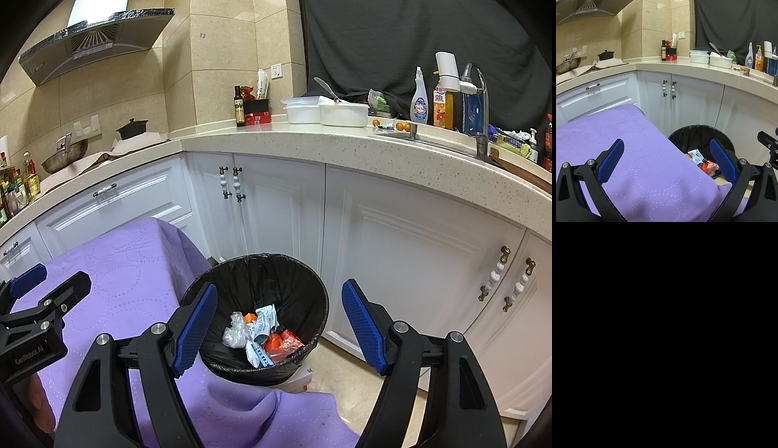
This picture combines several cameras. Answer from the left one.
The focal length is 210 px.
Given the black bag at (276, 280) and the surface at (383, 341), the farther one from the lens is the black bag at (276, 280).
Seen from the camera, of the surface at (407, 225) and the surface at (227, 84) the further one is the surface at (227, 84).
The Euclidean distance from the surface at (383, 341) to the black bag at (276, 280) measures 0.42 m.
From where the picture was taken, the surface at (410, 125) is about 0.58 m away.
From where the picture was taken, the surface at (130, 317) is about 0.23 m away.
